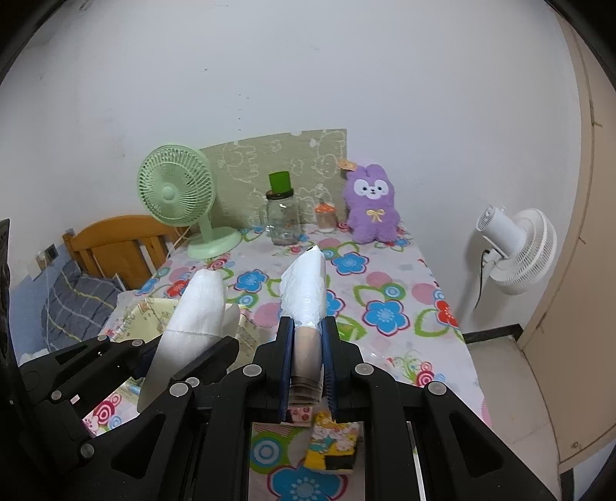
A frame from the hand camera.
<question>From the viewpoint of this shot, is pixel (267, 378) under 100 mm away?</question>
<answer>yep</answer>
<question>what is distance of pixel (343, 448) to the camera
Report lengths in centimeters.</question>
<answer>approximately 18.9 cm</answer>
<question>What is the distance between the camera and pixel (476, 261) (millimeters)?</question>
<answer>approximately 752 mm</answer>
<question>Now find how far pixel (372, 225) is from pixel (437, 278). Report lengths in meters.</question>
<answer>approximately 0.444 m</answer>
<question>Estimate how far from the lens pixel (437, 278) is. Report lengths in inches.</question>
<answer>approximately 31.8 in</answer>
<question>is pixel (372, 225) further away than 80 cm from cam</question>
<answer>nope</answer>
